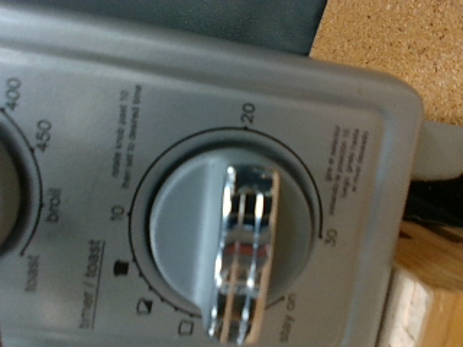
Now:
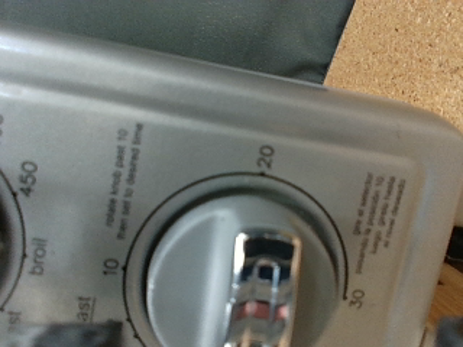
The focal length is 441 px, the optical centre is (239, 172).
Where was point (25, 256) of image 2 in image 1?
[42, 205]
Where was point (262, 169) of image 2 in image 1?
[245, 124]
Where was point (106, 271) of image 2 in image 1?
[113, 216]
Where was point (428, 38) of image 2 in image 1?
[398, 23]
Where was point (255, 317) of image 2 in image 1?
[241, 245]
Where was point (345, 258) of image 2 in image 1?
[319, 201]
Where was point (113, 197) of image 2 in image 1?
[118, 151]
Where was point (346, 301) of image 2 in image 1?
[322, 239]
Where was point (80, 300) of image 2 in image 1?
[91, 243]
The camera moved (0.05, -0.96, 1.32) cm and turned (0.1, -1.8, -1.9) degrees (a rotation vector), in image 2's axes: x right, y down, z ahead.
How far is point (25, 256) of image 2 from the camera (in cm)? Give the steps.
Same point in image 1: (42, 205)
Lens distortion: small
With the camera's turn undone = (42, 205) rotated by (-0.1, 1.8, 1.9) degrees = (57, 199)
Parallax in y = 199 − 256 = -57 px
Pixels from centre = 199 − 172 = 27 px
Depth = (focal length × move down − pixels from centre × move ahead) ÷ parallax = (441 × (-0.96) − 27 × 1.32) ÷ (-57) = (-423.36 − 35.64) ÷ (-57) = -459 ÷ (-57) = 8.1 cm
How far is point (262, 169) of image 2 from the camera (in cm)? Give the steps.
Same point in image 1: (245, 124)
Lens distortion: small
With the camera's turn undone = (245, 124) rotated by (-0.1, 1.8, 1.9) degrees = (260, 125)
Parallax in y = 125 − 169 = -44 px
Pixels from centre = 125 − 172 = -47 px
Depth = (focal length × move down − pixels from centre × move ahead) ÷ parallax = (441 × (-0.96) − (-47) × 1.32) ÷ (-44) = (-423.36 − (-62.04)) ÷ (-44) = -361.32 ÷ (-44) = 8.2 cm
